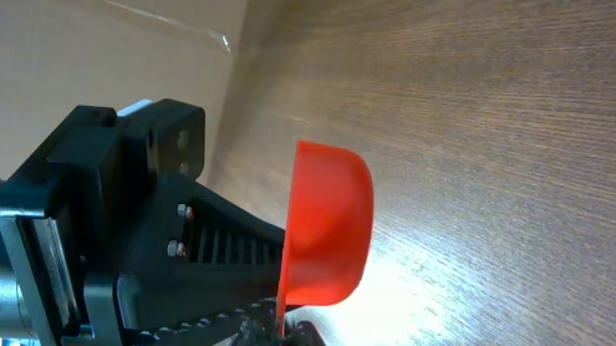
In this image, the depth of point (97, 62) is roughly 71.0 cm.
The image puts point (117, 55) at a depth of 72.0 cm.
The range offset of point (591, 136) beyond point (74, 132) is 7.9 cm.
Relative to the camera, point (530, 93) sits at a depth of 23.7 cm.
